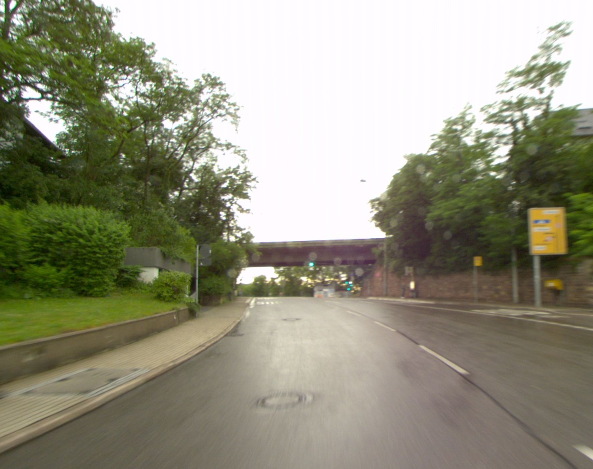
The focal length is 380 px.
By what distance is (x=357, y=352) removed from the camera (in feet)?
28.8

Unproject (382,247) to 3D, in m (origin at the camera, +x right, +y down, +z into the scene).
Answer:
(12.13, 1.75, 51.04)

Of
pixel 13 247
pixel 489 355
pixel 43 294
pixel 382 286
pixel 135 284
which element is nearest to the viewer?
pixel 489 355

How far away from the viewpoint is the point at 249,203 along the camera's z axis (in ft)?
152

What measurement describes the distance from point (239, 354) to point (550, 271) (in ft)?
62.1

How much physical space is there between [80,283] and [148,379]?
966 cm

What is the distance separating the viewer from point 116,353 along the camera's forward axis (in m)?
9.40

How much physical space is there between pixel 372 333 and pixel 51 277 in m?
10.9

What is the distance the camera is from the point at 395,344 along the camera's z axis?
945cm

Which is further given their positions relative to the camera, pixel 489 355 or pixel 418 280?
pixel 418 280

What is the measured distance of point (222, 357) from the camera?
939 cm

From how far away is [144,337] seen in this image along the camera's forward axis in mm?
11255

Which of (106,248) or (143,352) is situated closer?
(143,352)

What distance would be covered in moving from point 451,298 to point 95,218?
26435 millimetres

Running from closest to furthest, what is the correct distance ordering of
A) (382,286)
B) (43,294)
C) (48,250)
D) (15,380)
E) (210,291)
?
(15,380)
(43,294)
(48,250)
(210,291)
(382,286)

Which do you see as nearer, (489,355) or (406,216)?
(489,355)

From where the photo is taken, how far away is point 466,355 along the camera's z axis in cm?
740

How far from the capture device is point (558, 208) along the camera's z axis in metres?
20.2

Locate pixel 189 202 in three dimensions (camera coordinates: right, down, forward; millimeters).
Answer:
(-11786, -3357, 48280)

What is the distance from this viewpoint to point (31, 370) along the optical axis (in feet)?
23.0

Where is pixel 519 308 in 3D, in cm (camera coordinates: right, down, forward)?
(1230, 395, 1861)

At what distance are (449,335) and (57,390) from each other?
926cm

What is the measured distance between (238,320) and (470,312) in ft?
38.2
